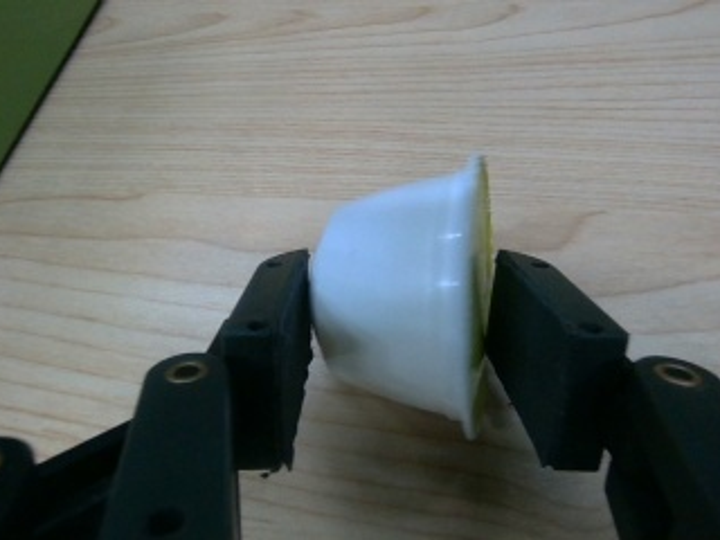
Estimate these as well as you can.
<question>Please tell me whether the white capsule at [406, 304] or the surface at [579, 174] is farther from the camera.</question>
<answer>surface at [579, 174]</answer>
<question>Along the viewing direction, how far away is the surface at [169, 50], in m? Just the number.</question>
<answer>0.192</answer>
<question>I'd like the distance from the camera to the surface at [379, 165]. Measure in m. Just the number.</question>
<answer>0.150</answer>
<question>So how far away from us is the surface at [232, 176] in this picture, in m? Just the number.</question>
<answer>0.154</answer>
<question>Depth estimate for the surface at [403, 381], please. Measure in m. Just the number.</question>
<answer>0.084</answer>
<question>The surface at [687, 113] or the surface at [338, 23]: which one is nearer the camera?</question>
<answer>surface at [687, 113]</answer>
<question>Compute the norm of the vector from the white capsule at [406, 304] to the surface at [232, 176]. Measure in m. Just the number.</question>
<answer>0.095</answer>
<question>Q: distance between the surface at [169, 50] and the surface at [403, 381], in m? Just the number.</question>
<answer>0.173</answer>
